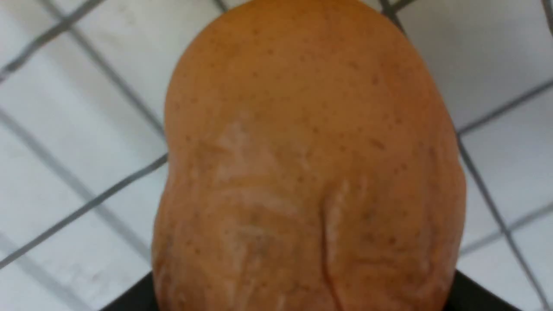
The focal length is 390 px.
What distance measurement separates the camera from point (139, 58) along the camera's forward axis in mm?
114

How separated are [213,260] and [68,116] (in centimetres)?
8.3

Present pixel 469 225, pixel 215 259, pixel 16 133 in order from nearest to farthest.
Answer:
pixel 215 259
pixel 16 133
pixel 469 225

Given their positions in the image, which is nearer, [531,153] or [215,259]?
[215,259]

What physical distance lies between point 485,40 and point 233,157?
92mm

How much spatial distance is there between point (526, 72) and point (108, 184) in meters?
0.139

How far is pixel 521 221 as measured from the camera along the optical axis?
0.147 metres

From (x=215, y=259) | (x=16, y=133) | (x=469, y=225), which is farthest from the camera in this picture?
(x=469, y=225)

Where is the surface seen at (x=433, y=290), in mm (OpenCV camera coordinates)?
(28, 24, 75)

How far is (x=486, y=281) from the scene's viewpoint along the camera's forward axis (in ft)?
0.522

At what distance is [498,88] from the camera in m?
0.124

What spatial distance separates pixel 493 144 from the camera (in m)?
0.133

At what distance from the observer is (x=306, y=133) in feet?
0.216

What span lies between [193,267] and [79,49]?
0.079 meters

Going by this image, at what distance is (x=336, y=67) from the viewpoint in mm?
68

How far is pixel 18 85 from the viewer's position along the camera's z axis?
4.58 inches

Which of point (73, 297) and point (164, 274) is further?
point (73, 297)

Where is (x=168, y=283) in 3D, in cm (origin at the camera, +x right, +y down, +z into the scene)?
(-2.2, 2.3, 7.4)

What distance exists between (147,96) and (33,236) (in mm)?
69

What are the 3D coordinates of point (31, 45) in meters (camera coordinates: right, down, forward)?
(-0.072, -0.033, 0.111)

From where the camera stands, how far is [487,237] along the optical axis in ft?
0.491

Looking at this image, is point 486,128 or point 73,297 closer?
point 486,128
